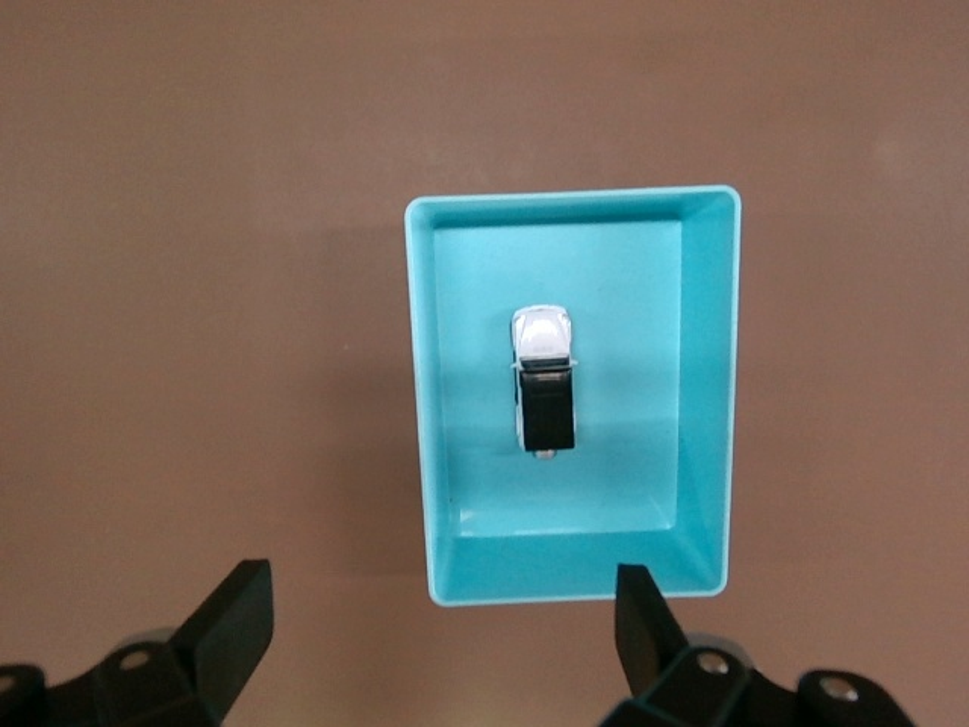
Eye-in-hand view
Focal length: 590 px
left-right and up-down from the tool axis to the turquoise bin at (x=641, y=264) (mm; count right and down as positive): (150, -108)
approach-axis distance from the fingertips to the turquoise bin (mm): 370
